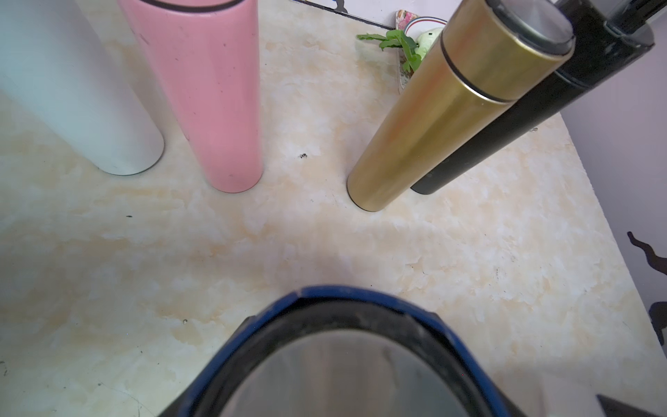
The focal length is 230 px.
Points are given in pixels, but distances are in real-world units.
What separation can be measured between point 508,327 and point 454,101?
306mm

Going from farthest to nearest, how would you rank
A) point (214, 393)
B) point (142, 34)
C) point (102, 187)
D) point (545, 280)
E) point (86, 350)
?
point (545, 280) → point (102, 187) → point (86, 350) → point (142, 34) → point (214, 393)

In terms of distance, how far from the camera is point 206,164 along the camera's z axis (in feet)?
0.701

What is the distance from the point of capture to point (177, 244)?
232 mm

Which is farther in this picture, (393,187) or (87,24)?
(393,187)

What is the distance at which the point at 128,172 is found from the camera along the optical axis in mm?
235

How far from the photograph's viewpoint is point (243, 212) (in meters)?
0.261

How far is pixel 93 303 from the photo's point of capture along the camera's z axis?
0.200 metres

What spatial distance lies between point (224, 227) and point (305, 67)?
0.835ft

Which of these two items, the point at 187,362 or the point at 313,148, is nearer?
the point at 187,362

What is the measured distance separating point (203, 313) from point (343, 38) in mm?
432

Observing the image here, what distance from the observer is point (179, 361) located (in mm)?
203

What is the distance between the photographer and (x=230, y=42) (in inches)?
4.54

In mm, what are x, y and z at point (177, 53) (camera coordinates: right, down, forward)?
(-76, -66, 111)

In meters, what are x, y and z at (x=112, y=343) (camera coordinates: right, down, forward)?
(-0.188, 0.113, 0.195)

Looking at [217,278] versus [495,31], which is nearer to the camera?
[495,31]

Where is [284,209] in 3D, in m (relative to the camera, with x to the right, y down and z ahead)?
(-0.060, 0.010, 0.275)

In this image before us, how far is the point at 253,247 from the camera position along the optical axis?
0.251 metres

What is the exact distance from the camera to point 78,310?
0.196m

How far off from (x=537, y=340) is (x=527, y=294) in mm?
54

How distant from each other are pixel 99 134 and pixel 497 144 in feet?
1.167

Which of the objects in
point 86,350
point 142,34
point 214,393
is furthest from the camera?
point 86,350

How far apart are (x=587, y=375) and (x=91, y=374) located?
55.6 cm
